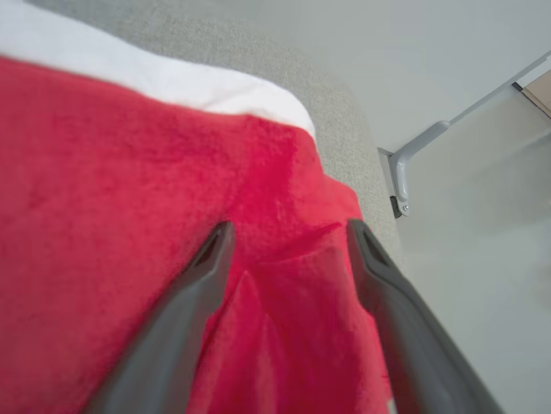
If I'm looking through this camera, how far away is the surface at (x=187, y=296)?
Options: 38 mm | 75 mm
75 mm
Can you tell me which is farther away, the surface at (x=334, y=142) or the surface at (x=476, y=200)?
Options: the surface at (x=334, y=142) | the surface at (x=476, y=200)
the surface at (x=476, y=200)
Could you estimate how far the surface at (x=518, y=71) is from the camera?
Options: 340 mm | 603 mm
603 mm
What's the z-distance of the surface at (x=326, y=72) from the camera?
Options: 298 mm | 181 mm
298 mm
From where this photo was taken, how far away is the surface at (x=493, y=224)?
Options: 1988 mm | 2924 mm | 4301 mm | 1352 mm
1352 mm
